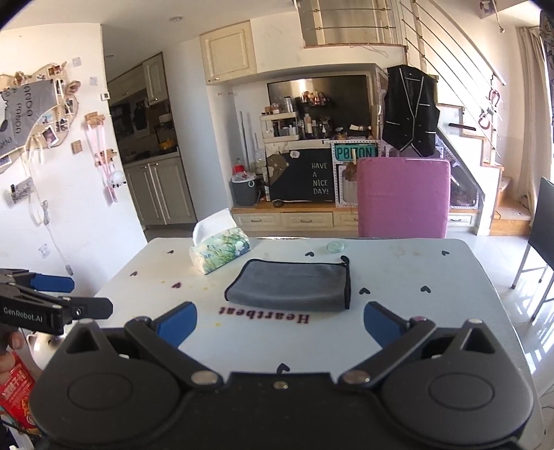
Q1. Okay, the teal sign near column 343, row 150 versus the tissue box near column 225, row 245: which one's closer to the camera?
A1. The tissue box.

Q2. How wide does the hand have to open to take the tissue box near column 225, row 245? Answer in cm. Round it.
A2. 9 cm.

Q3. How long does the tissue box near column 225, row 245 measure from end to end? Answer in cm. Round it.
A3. 19 cm.

